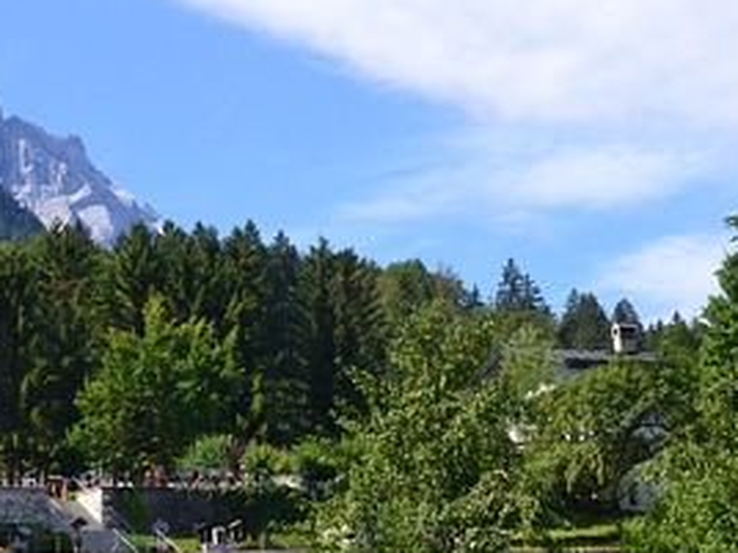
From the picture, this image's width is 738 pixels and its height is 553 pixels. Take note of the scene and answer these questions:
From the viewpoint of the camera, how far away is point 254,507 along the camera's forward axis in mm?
61222

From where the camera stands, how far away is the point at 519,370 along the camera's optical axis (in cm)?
3030

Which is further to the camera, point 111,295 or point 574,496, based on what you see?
point 111,295

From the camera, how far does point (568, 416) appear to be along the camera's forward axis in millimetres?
51434

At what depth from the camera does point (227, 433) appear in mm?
69228

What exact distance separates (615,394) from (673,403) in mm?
2571

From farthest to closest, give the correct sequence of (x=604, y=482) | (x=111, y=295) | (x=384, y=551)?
(x=111, y=295)
(x=604, y=482)
(x=384, y=551)

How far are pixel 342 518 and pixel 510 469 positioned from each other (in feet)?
6.76

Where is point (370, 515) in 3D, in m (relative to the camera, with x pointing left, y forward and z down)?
(-0.02, 23.21, 2.75)

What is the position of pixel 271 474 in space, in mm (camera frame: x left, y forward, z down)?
(3217, 66503, 6528)

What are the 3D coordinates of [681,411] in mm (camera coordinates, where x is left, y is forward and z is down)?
(-8058, 52588, 3489)

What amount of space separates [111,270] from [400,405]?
52.6 meters

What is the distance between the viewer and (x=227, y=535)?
5709 centimetres

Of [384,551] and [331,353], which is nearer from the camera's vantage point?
[384,551]

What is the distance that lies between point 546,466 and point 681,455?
1707 millimetres

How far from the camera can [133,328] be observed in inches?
2860

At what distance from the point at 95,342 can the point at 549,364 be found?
23.1 metres

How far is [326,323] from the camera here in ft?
244

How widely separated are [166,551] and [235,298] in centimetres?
2134

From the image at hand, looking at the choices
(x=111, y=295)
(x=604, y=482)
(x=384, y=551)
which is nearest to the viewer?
(x=384, y=551)

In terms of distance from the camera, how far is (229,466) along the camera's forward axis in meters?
67.1

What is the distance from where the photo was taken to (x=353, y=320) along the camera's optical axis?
248ft

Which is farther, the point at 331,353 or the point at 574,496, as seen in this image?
the point at 331,353
